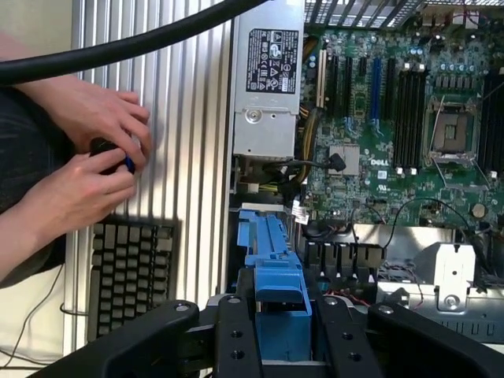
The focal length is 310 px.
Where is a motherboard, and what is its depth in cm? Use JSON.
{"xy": [394, 118], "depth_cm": 45.9}
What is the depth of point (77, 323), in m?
0.508
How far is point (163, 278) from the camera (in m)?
0.470
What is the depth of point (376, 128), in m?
0.459
